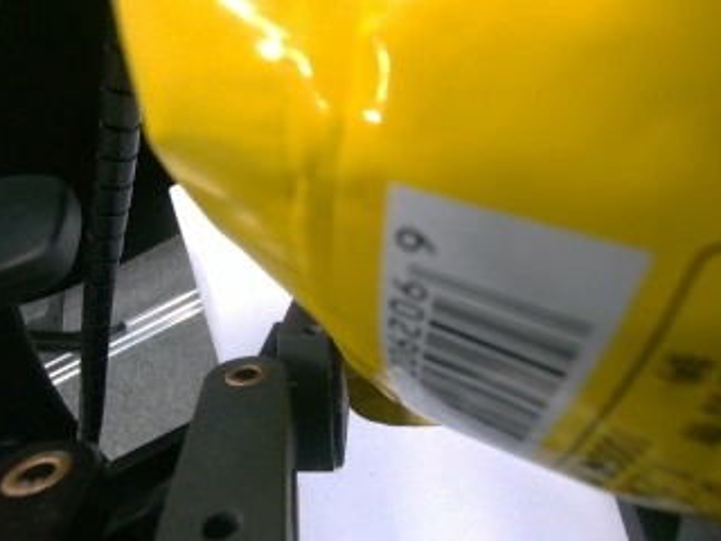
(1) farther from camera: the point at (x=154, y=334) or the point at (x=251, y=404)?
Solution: The point at (x=154, y=334)
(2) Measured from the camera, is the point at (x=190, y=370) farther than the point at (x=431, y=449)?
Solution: Yes
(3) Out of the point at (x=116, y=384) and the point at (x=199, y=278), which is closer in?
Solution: The point at (x=199, y=278)
